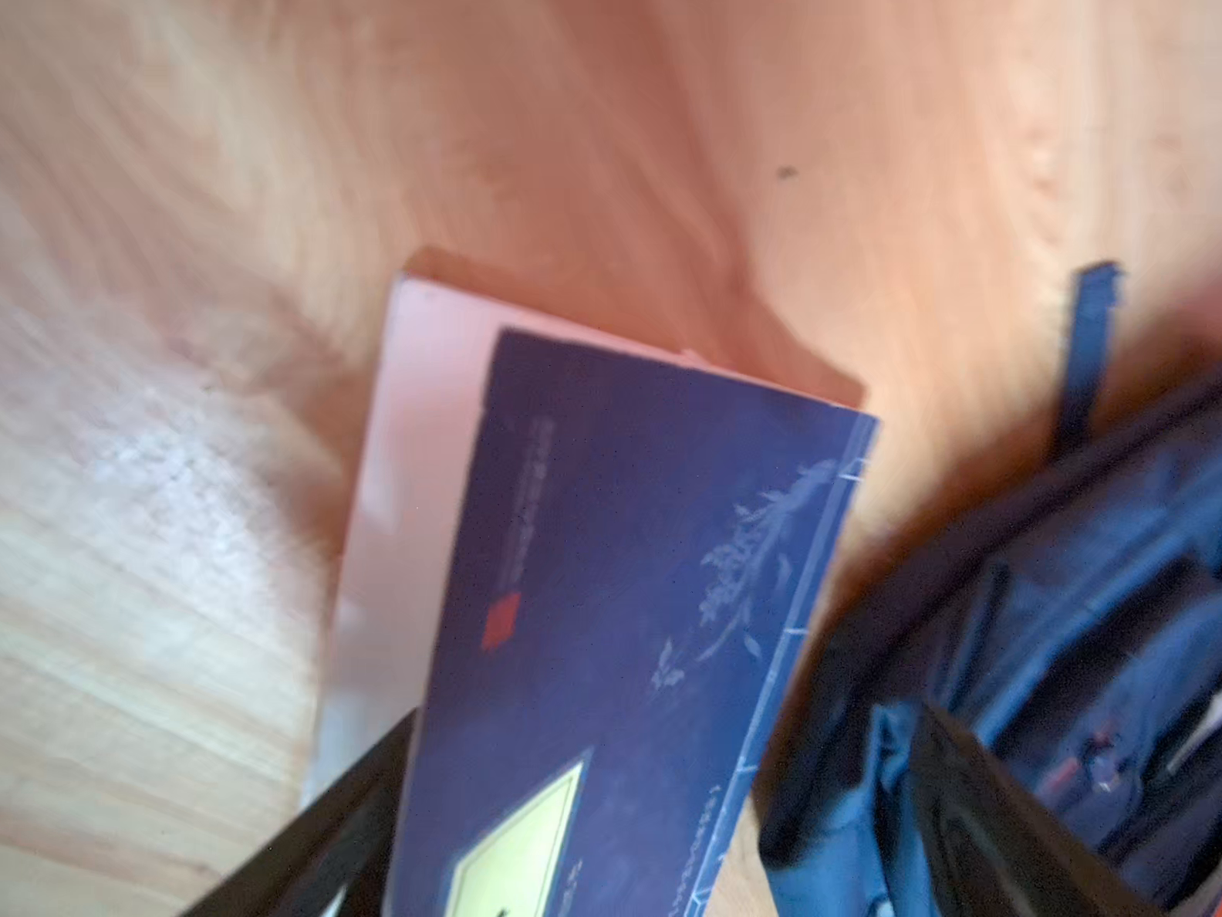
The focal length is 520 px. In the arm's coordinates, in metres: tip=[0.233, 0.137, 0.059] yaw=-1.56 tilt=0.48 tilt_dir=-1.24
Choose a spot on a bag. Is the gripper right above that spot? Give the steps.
Bag: pixel (1097, 690)
Going straight down, the gripper lands at: (635, 676)
Gap right in the picture ≈ 0.135 m
Gap up in the picture ≈ -0.036 m
Picture right, in the arm's axes = (cos(yaw), sin(yaw)) = (cos(-1.56), sin(-1.56)) = (0.011, -1.000)
Picture up, in the arm's axes = (-sin(yaw), cos(yaw)) = (1.000, 0.011)
Move = gap right × picture right + gap up × picture up = 0.135 × (0.011, -1.000) + (-0.036) × (1.000, 0.011) = (-0.035, -0.135) m
Goal = tip + move = (0.233, 0.137) + (-0.035, -0.135) = (0.198, 0.002) m
Length of the move = √((-0.035)² + (-0.135)²) = 0.139 m
Lined up (within 0.02 m)? 0.139 ≥ 0.02, so no
